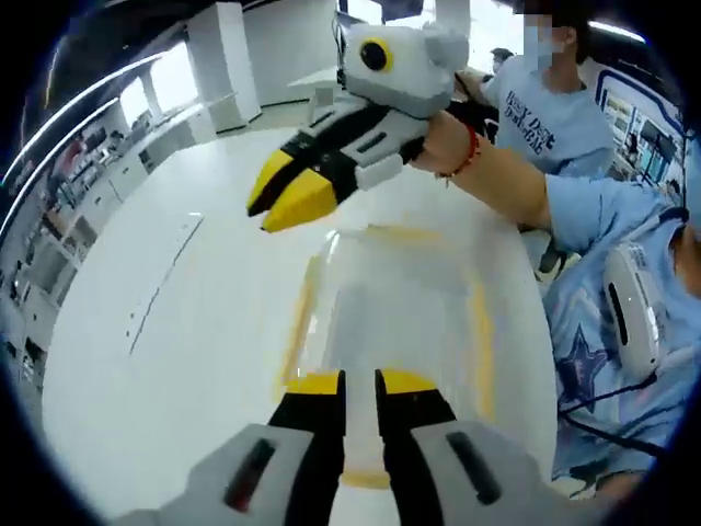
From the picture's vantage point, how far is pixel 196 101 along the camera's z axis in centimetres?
279.5

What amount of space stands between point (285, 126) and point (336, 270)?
11.191 ft

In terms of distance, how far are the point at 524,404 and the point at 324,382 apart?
22.3 cm

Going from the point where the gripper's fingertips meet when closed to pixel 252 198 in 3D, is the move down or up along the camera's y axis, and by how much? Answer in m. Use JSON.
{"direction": "up", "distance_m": 0.091}

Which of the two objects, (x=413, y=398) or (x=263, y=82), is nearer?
(x=413, y=398)

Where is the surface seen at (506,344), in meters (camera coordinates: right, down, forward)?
(0.166, 0.091, 0.206)

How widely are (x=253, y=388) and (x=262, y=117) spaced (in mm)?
4616

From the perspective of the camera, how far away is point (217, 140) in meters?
0.692

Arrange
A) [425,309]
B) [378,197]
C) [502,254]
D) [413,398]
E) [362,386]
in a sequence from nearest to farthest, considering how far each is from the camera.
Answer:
[413,398]
[362,386]
[425,309]
[502,254]
[378,197]

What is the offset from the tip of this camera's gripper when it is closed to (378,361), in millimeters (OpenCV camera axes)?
(24, 46, 87)

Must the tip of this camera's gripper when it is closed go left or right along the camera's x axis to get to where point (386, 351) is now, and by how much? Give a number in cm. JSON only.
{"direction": "right", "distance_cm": 3.2}

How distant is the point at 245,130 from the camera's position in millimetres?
3030

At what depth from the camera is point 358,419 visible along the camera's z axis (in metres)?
0.175

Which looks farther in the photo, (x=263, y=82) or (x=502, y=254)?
(x=263, y=82)

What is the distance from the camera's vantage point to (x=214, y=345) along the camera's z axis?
223mm

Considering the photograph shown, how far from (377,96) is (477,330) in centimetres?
24.4

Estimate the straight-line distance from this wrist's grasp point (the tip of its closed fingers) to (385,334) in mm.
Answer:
111

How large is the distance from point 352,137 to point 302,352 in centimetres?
20.1

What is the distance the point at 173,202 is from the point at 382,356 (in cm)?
59.4

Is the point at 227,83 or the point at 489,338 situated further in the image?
the point at 227,83

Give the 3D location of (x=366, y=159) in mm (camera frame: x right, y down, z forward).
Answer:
(6, -62, 130)

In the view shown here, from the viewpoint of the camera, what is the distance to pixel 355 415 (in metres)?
0.178

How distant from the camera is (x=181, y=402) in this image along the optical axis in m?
0.172

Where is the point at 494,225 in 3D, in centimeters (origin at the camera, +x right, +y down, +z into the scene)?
(22.1, -5.9, 32.1)

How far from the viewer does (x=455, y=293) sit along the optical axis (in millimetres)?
252

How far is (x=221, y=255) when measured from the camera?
310 mm

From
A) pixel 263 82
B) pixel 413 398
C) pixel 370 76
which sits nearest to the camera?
pixel 413 398
